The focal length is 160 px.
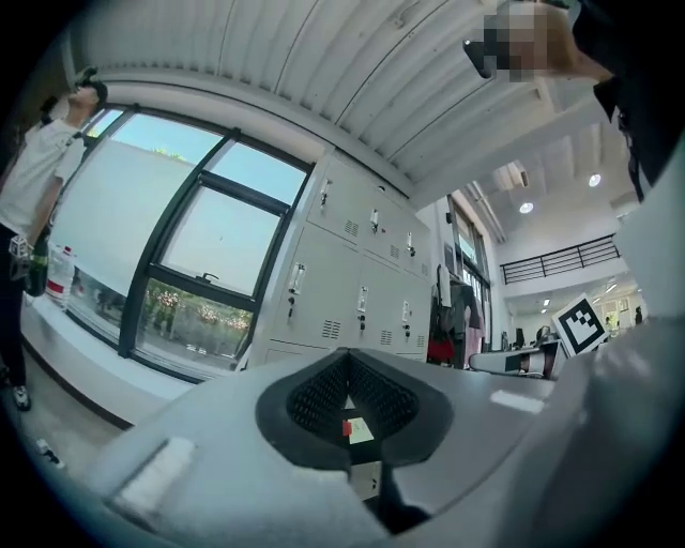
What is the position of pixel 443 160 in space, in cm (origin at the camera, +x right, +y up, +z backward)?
(113.7, 126.5, -148.5)

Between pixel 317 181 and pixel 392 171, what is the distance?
4.948ft

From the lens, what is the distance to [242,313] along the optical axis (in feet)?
3.406

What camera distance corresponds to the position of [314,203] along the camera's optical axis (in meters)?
0.635

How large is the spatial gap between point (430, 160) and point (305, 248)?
191.7 cm

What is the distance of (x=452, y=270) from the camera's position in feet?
7.322

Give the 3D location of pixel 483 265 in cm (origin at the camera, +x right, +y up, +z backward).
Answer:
(497.8, 13.9, -479.8)

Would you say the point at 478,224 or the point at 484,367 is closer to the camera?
the point at 484,367

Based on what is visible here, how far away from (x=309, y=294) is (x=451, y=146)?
6.691 ft

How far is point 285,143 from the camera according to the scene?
1365 mm

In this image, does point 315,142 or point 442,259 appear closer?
point 315,142

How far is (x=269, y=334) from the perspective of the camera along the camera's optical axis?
450 mm

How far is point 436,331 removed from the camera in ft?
4.357

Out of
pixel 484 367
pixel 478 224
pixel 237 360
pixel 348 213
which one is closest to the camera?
pixel 484 367

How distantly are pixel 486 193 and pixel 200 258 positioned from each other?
24.349 feet

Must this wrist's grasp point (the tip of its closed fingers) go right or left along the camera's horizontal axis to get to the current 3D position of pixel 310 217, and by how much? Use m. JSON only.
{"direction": "left", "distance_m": 0.141}

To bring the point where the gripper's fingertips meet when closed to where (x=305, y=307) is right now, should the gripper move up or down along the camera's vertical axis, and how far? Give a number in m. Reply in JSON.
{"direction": "down", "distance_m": 0.075}

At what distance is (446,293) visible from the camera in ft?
4.879

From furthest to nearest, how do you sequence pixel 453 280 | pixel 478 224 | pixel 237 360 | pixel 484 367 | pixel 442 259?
1. pixel 478 224
2. pixel 442 259
3. pixel 453 280
4. pixel 237 360
5. pixel 484 367

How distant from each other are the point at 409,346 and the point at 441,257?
5.880 ft

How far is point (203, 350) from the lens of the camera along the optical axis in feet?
2.795

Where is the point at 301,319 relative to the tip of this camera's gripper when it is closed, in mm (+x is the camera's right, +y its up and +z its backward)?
(-152, -112, -406)

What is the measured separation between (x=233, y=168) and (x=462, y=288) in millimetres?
2593

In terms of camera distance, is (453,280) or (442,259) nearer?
(453,280)

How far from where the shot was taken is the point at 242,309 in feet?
3.404

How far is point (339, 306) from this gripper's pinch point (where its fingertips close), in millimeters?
501

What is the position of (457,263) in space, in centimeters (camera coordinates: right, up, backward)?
(254.5, 13.6, -323.3)
